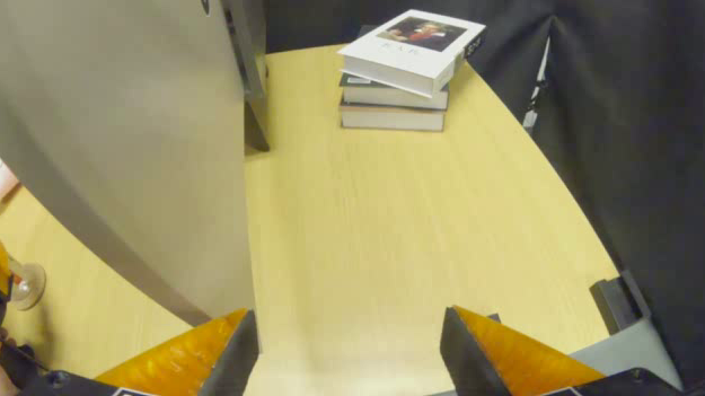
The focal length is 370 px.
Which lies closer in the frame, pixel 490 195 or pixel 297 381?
pixel 297 381

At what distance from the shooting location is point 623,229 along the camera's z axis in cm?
90.0

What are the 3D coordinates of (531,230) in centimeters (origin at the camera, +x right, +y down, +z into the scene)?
(21.6, 4.7, 39.7)

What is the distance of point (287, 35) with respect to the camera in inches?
31.23

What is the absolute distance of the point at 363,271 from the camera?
1.286 ft

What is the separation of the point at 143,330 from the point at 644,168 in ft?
3.747

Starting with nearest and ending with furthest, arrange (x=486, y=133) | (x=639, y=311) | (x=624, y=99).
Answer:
(x=639, y=311), (x=486, y=133), (x=624, y=99)

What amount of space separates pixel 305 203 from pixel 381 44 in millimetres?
290

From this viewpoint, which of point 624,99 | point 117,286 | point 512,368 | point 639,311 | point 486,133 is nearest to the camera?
point 512,368

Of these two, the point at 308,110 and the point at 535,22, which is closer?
the point at 308,110

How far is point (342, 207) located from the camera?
1.492 ft

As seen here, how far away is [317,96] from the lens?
0.604 m

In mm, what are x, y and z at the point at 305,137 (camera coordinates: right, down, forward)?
(-73, -106, 547)

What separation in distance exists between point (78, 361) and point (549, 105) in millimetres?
1341

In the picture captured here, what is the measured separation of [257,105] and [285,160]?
0.101m

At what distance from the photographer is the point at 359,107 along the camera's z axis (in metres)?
0.533

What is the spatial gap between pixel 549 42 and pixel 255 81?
94.1cm

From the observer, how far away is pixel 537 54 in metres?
0.941

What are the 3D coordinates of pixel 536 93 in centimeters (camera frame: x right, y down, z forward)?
(62.2, -39.1, 106.0)

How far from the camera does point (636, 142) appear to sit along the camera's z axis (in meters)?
0.748

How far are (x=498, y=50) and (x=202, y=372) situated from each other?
1110mm

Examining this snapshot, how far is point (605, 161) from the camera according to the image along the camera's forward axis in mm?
888
